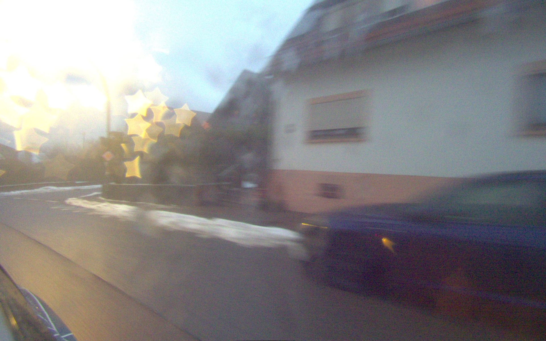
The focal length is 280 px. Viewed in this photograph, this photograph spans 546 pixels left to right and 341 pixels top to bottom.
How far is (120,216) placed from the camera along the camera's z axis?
33.5 ft

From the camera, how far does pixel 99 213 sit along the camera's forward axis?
11250mm

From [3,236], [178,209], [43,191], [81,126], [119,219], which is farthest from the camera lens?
[43,191]

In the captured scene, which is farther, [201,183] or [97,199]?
[97,199]

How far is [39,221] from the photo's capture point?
384 inches

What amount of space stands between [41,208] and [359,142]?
50.7 ft

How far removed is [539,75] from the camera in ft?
18.6

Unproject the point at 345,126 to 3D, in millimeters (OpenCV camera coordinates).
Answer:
(2237, -1211, 8303)

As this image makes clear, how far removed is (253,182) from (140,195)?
18.2ft

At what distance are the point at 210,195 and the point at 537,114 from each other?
991cm

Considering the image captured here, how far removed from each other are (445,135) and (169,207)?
1019 centimetres

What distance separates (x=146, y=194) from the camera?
1374 centimetres

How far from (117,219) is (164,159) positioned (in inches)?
193

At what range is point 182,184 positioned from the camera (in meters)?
14.1

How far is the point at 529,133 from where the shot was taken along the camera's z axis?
5549 millimetres

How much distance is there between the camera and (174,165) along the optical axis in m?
12.6

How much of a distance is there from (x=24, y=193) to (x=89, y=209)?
17488 mm

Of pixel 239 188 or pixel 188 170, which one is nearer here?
pixel 239 188

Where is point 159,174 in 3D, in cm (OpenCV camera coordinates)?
(-542, 26, 1404)

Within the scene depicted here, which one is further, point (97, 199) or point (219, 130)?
point (97, 199)

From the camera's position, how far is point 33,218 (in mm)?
10424

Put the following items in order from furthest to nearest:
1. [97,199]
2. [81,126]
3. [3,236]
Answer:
[97,199] → [81,126] → [3,236]

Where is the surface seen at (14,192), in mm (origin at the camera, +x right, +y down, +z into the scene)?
(-23373, 2014, 26033)
